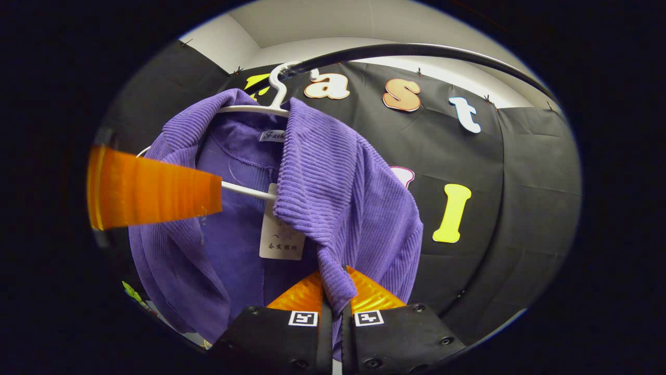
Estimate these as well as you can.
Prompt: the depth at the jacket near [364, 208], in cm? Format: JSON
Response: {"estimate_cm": 15.1}

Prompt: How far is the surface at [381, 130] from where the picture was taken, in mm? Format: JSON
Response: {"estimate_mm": 641}

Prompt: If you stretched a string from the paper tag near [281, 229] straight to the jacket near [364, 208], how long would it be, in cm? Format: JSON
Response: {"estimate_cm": 8.5}

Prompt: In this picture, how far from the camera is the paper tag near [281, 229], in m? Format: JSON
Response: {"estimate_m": 0.156}

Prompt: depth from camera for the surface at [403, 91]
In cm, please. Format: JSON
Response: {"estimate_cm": 64.1}

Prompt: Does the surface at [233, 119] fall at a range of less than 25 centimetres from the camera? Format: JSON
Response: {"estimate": true}

